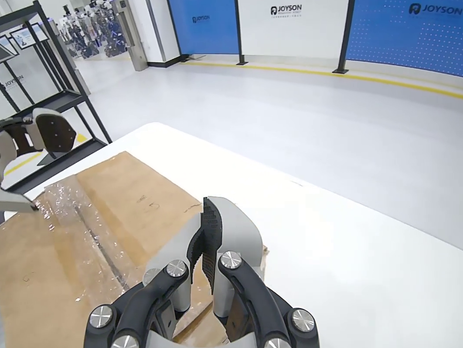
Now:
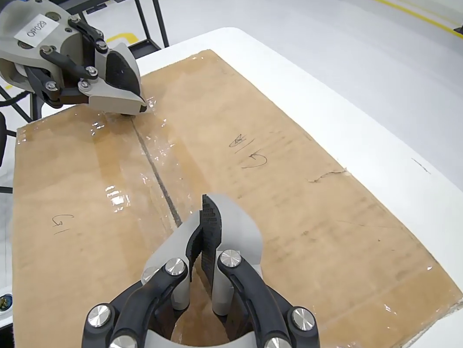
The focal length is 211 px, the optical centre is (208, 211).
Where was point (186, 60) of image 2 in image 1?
[109, 159]
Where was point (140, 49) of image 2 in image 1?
[87, 147]
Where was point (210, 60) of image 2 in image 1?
[125, 157]
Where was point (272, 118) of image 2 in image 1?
[162, 184]
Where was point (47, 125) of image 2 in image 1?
[14, 223]
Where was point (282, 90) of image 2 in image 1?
[198, 156]
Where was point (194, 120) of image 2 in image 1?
[115, 196]
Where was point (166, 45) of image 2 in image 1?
[109, 141]
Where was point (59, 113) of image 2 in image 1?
[22, 213]
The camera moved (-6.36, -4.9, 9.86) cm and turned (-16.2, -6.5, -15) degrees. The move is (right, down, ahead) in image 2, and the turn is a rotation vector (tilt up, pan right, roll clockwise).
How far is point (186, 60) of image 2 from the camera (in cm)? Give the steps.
Same point in image 1: (109, 159)
Lens distortion: too large to triangulate
Estimated depth ≈ 23.0 cm
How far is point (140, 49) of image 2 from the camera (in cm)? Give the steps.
Same point in image 1: (87, 147)
Lens distortion: too large to triangulate
Estimated depth ≈ 123.0 cm
